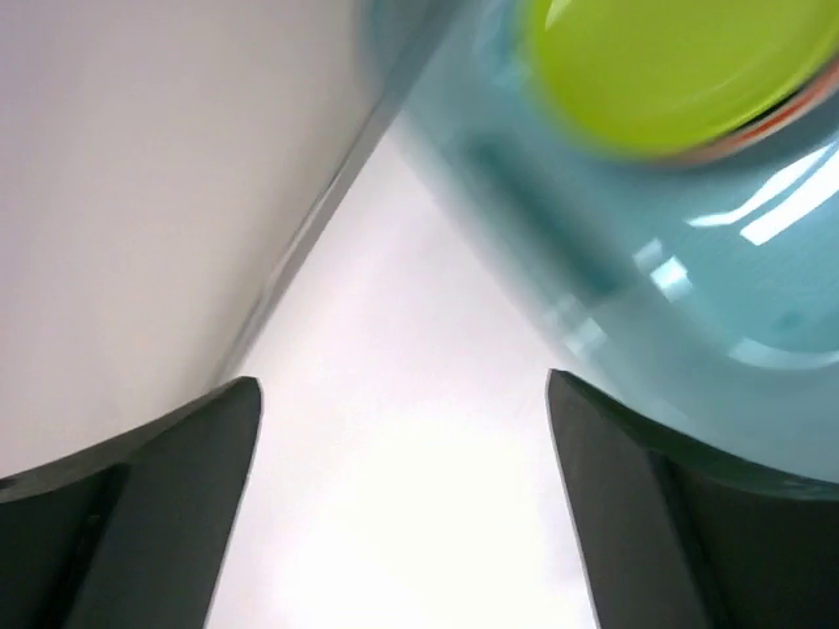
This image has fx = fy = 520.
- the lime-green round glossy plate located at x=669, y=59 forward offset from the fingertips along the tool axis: 196mm
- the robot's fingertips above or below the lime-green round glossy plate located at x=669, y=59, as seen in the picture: Below
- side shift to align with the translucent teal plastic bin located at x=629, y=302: 127mm right
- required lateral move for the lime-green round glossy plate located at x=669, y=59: Right
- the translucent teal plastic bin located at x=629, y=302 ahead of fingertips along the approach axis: 120mm
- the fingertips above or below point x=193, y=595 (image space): Above
